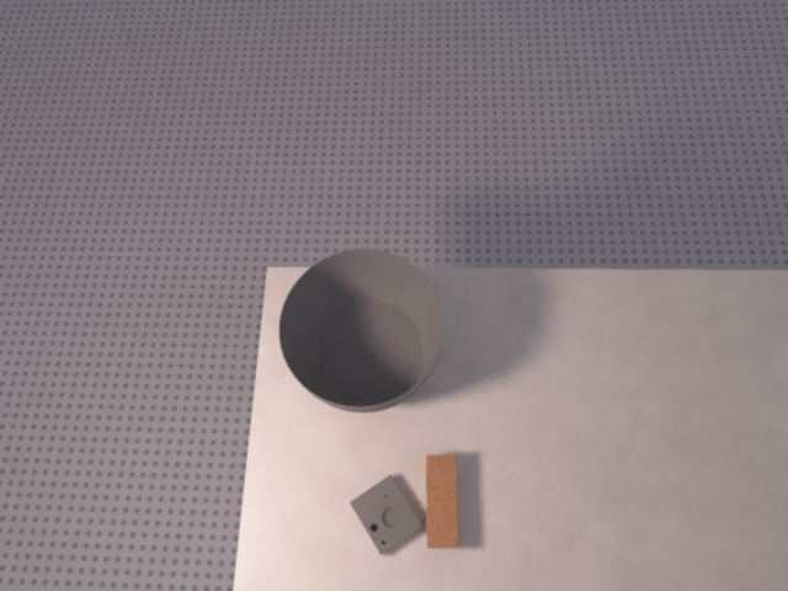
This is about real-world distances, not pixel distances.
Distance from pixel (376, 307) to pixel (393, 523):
36.6 centimeters
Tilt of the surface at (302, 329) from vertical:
20°
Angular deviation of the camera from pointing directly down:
21°
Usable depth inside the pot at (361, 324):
14.0 centimeters
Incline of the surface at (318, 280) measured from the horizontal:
84°
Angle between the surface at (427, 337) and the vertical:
29°
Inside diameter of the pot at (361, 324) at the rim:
25.4 centimeters
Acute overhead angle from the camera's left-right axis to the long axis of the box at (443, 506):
90°
